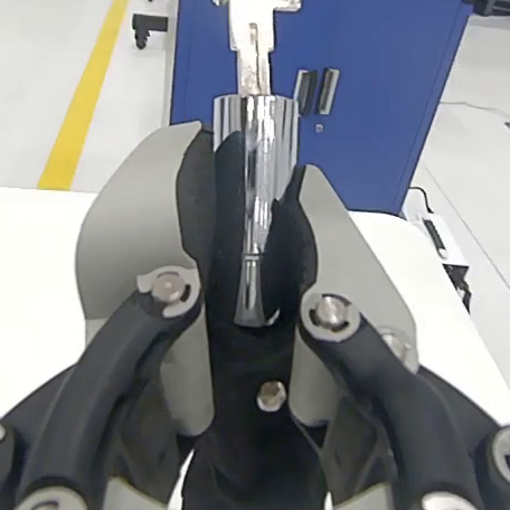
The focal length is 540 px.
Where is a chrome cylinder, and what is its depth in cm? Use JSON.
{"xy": [264, 120], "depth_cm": 12.5}
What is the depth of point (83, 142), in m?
1.904
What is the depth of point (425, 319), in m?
0.545
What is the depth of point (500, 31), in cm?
406.4
